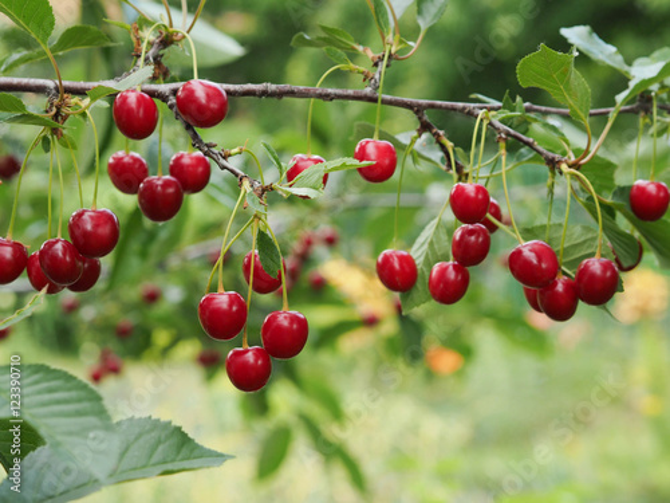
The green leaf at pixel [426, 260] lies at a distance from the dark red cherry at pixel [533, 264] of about 2.3 in.
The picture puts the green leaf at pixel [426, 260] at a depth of 17.6 in.
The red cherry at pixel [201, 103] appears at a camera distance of 14.5 in.
